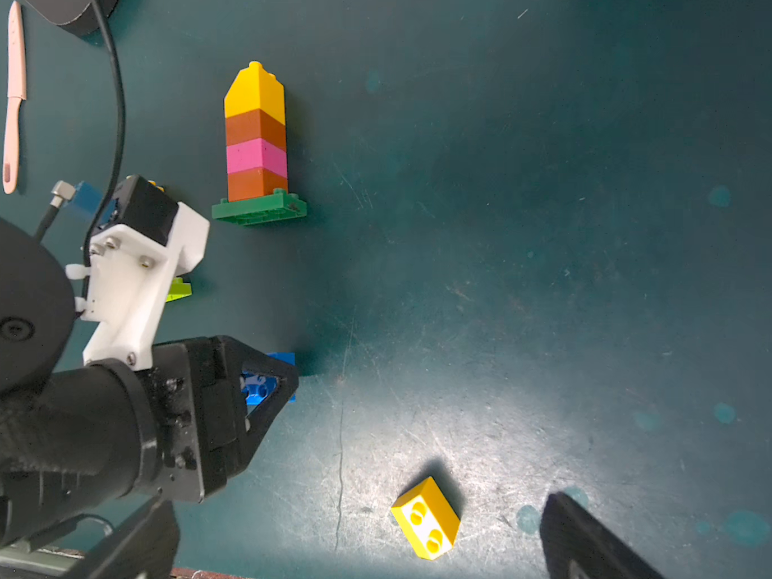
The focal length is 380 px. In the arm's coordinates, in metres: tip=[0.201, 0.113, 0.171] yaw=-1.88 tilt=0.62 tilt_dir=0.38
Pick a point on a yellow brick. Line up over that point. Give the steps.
Yellow brick: at (427, 517)
Going straight down, the gripper lands at: (458, 393)
Error right in the picture ≈ -0.014 m
Error up in the picture ≈ -0.065 m
Picture right, in the arm's axes = (cos(yaw), sin(yaw)) = (cos(-1.88), sin(-1.88)) = (-0.304, -0.953)
Picture up, in the arm's axes = (-sin(yaw), cos(yaw)) = (0.953, -0.304)
Move = error right × picture right + error up × picture up = -0.014 × (-0.304, -0.953) + (-0.065) × (0.953, -0.304) = (-0.058, 0.033) m
Target = tip + move = (0.201, 0.113) + (-0.058, 0.033) = (0.143, 0.146) m
Length of the move = √((-0.058)² + 0.033²) = 0.067 m
Already lined up (within 0.02 m)? 0.067 ≥ 0.02, so no
